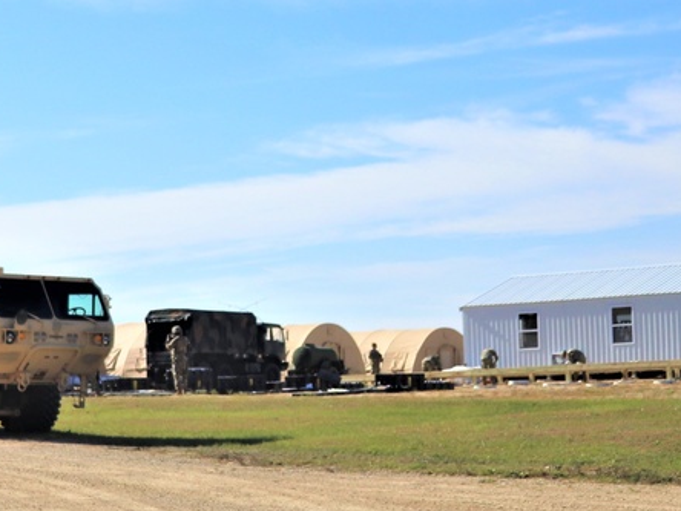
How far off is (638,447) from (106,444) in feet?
28.7

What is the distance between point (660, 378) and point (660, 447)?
2114cm

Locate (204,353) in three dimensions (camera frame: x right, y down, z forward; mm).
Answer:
(-4383, 3171, 49841)

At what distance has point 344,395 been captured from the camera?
126ft

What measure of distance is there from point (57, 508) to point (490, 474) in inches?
228

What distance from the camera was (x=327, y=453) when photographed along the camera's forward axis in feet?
71.5

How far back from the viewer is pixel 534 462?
64.6ft

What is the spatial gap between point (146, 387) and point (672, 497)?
36314 mm

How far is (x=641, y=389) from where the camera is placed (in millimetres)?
34154

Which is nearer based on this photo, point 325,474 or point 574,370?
point 325,474

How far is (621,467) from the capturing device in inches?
736

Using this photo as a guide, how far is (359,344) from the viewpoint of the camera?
245 feet

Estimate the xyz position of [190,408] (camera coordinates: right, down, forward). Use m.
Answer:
(-3.46, 3.55, 35.71)

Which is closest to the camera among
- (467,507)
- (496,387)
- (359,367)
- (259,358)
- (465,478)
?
(467,507)

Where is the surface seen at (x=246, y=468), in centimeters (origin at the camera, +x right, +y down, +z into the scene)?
(-125, 283, 2049)

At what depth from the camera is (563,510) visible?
15141 millimetres

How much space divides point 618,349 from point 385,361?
23.7 m

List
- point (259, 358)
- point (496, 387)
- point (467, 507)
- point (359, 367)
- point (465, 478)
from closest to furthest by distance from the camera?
point (467, 507)
point (465, 478)
point (496, 387)
point (259, 358)
point (359, 367)

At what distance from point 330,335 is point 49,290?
144ft

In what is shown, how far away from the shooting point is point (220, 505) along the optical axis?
1579 centimetres

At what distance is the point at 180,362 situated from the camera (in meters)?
48.8

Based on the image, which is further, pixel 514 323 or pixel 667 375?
pixel 514 323
